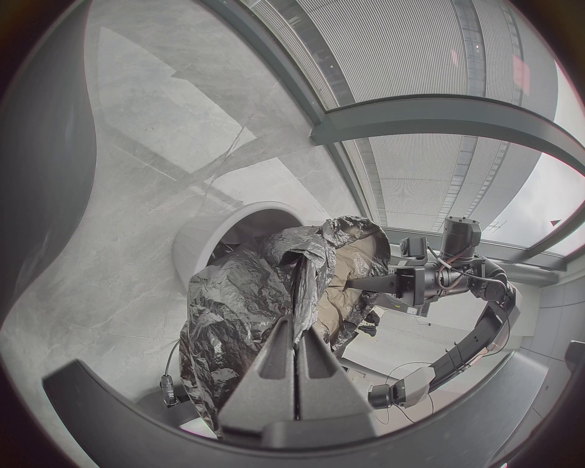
**What's nearer the camera in this picture, point [208, 105] or point [149, 197]?**
Point [149, 197]

**Is point [265, 156] further back in the scene than point [300, 121]? True or false?**
False

**From the camera, how far is point [316, 132]?**
62.6 cm

**depth check: point [246, 178] vs point [187, 222], which is farther**
Point [246, 178]

**Find the real distance, not the image one, between point [265, 156] and point [187, 222].**
31.0 cm

